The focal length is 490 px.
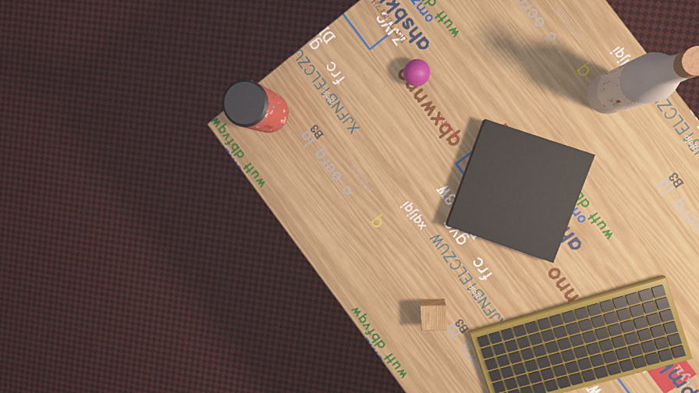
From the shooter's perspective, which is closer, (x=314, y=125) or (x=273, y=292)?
(x=314, y=125)

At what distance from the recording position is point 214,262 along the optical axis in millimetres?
1578

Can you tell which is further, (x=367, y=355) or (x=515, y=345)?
(x=367, y=355)

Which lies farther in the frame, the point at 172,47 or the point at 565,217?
the point at 172,47

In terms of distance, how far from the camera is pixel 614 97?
0.66 meters

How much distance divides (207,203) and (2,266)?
762 mm

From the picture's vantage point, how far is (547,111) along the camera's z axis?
29.49 inches

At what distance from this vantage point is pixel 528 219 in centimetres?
73.6

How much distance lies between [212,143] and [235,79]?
0.21 meters

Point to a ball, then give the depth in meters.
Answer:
(416,72), 0.730 meters

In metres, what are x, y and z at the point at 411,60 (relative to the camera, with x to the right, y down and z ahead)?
(0.093, -0.205, 0.742)

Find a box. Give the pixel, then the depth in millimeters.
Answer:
[519, 189], 735 millimeters

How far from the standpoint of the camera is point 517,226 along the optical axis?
73.9 centimetres

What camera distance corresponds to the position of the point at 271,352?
1573 millimetres

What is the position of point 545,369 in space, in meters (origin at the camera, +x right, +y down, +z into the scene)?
(0.301, 0.265, 0.756)

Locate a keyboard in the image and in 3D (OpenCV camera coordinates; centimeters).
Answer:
[583, 341], at (35.6, 22.0, 74.9)

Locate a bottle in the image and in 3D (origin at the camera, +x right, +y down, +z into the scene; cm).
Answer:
(642, 80), at (34.7, -13.7, 58.3)

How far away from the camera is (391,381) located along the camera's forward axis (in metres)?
1.53

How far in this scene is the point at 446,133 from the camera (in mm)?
769

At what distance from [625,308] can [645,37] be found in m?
0.99

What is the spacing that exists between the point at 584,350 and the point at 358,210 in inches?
15.94
